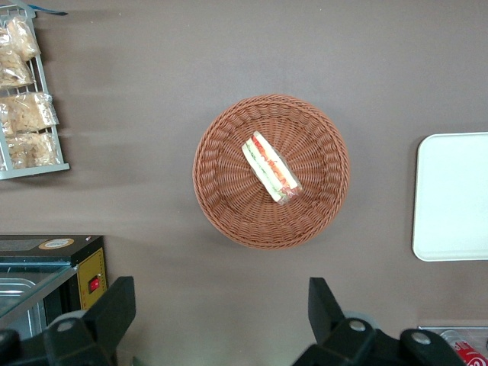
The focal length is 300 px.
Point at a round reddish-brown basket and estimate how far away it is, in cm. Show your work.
Location: (210, 168)
Edge pixels: (192, 171), (349, 171)
Apparent span = 349 - 192 = 157 px
True span ~ 29.3 cm
Depth = focal length * true span / apparent span = 300 * 29.3 / 157 = 56.0 cm
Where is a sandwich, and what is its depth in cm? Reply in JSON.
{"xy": [271, 168], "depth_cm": 51.2}
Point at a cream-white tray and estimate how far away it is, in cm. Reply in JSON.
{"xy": [454, 197], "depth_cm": 60.1}
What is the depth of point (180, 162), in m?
0.613
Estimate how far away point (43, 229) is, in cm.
64.7
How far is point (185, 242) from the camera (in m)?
0.641
